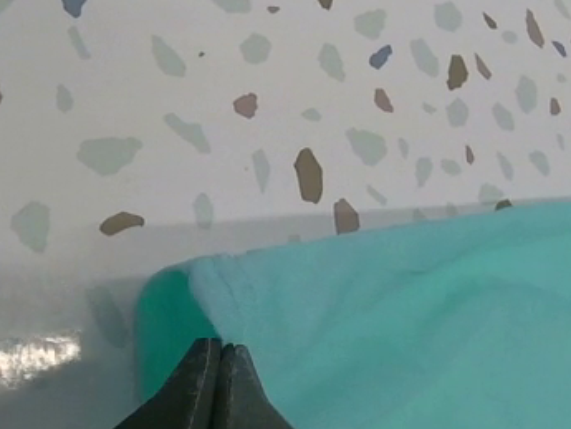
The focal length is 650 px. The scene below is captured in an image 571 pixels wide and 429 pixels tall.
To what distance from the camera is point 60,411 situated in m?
0.170

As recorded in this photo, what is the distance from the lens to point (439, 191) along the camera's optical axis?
0.275m

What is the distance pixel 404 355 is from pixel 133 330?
105 mm

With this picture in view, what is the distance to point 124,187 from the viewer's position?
0.197 meters

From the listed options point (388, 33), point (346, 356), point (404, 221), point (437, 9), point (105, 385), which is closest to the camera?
point (105, 385)

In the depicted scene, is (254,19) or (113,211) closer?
(113,211)

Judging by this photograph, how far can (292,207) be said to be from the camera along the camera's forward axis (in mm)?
230

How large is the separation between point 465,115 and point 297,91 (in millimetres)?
93

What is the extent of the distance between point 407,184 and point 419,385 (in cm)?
8.0

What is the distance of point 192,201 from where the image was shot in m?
0.208

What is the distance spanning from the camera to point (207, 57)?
0.225 m

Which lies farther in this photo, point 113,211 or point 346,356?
point 346,356

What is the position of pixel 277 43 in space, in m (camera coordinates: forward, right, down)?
(0.244, -0.003, -0.063)

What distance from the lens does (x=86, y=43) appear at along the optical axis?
7.91 inches

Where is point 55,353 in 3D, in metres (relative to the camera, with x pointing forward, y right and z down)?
(0.173, -0.064, 0.038)

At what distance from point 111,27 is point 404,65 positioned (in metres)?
0.129

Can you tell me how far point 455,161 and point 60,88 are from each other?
0.170 meters

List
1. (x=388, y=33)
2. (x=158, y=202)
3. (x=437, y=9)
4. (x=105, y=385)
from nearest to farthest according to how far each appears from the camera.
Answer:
(x=105, y=385) < (x=158, y=202) < (x=388, y=33) < (x=437, y=9)

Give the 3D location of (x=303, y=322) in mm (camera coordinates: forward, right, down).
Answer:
(217, 6, 36)

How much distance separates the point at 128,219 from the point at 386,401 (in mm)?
113

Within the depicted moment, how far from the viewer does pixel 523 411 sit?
0.268 meters

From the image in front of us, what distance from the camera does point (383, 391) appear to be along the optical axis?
230 millimetres
